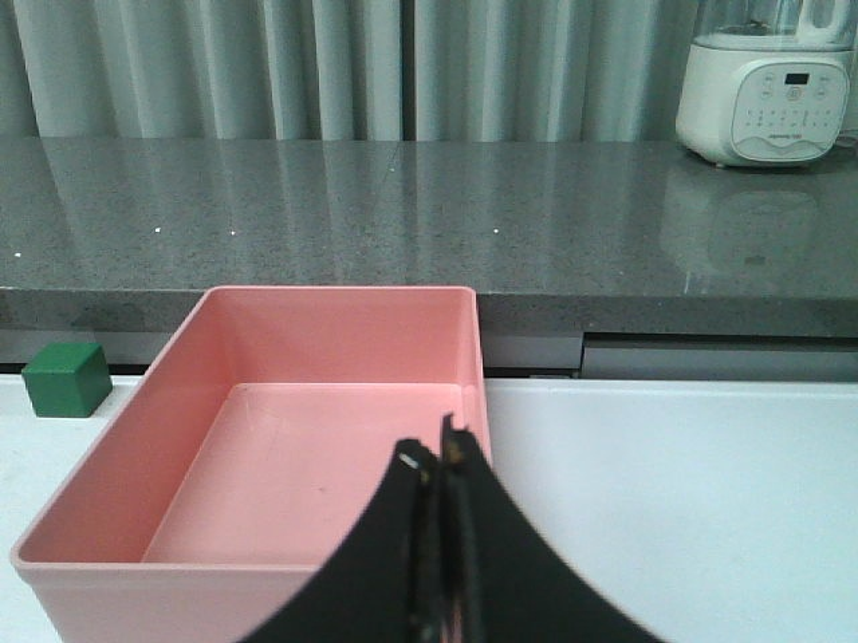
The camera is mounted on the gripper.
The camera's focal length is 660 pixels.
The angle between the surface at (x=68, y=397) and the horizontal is 88°.
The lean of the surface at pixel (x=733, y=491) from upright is 90°.
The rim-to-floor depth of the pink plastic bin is 99 millimetres.
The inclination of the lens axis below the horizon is 29°.
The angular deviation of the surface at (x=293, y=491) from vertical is 89°.
